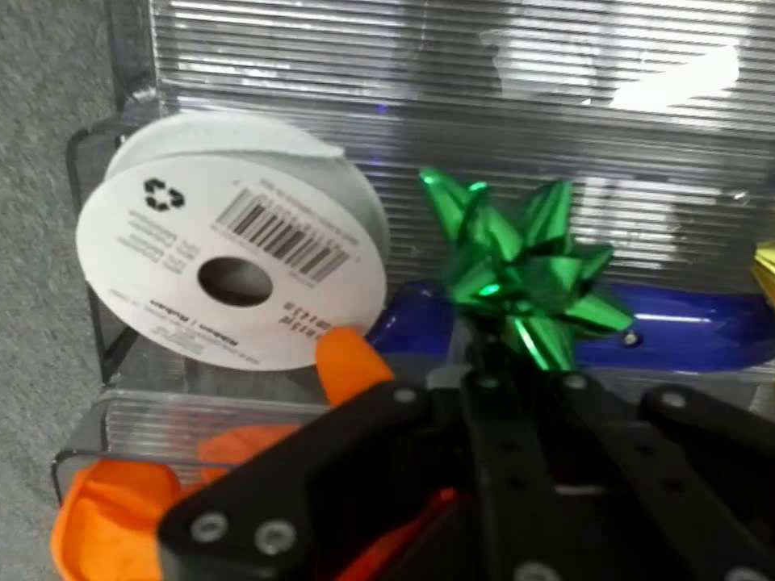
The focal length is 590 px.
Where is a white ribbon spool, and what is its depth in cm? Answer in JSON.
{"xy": [224, 267], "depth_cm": 15.6}
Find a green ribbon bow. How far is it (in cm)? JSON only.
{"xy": [525, 267], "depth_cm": 13.8}
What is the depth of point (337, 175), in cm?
14.3
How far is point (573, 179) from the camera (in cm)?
20.8
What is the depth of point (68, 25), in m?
0.194
